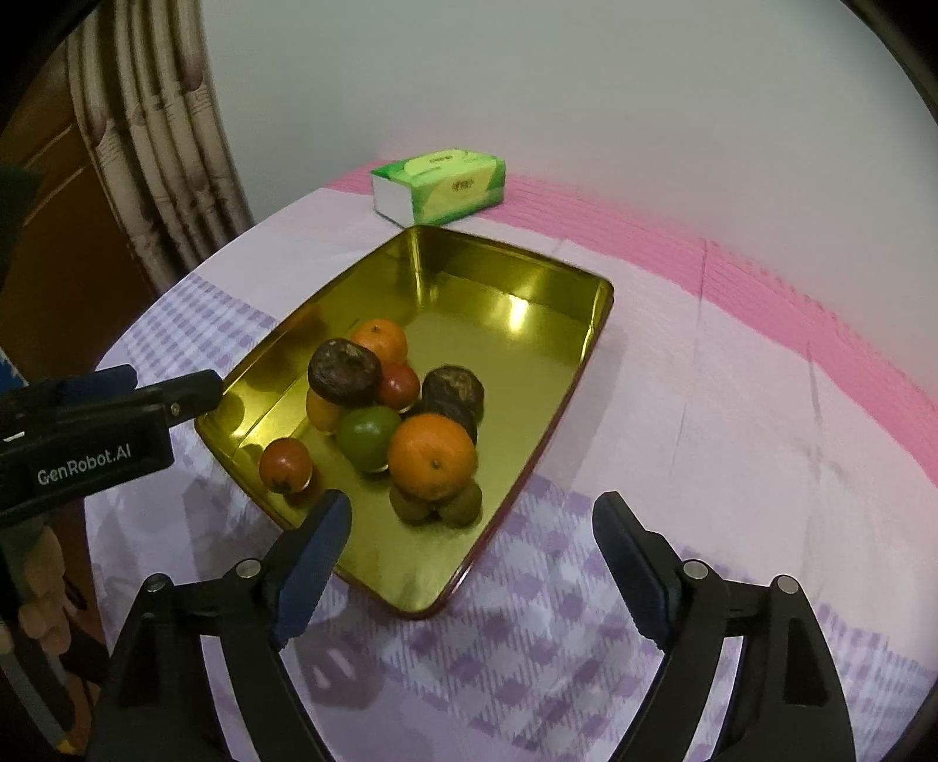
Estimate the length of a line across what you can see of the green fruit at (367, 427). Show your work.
Physical size ≈ 3.8 cm
Edge pixels: (355, 469), (375, 403)
Apparent size = √((375 − 355)² + (469 − 403)²) = 69 px
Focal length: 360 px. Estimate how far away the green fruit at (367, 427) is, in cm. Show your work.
Distance = focal length × physical size ÷ apparent size = 360 × 3.8 ÷ 69 = 19.8 cm
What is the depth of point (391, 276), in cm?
28.6
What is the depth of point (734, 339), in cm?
26.3
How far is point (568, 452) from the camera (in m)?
0.21
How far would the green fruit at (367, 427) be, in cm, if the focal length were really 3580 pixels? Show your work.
Distance = focal length × physical size ÷ apparent size = 3580 × 3.8 ÷ 69 = 197.2 cm
